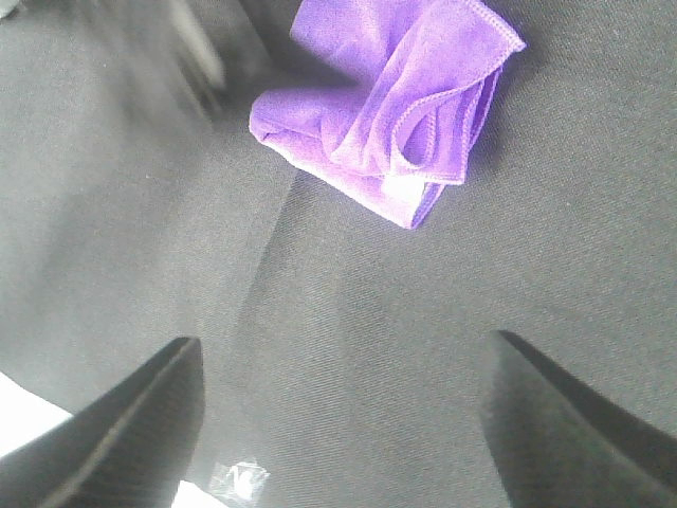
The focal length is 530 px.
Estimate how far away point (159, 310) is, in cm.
41.3
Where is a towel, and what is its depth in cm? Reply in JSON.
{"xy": [391, 106], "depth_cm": 30.3}
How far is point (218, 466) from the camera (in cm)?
39.7
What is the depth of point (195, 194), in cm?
39.8
